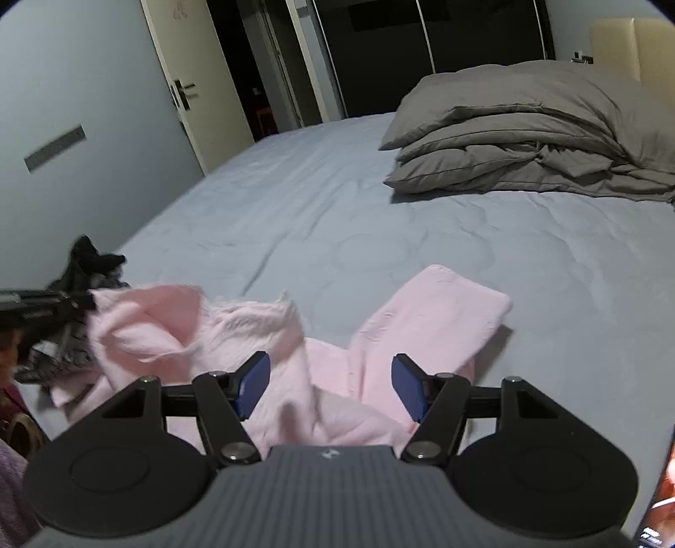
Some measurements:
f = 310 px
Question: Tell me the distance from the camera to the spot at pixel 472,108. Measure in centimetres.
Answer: 55.3 cm

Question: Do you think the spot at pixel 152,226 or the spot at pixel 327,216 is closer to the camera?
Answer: The spot at pixel 327,216

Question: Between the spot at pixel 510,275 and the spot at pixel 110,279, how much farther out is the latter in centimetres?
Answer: 11.4 cm

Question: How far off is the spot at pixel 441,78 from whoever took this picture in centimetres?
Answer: 92.4 cm

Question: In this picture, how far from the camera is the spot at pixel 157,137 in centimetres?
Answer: 175.9 cm

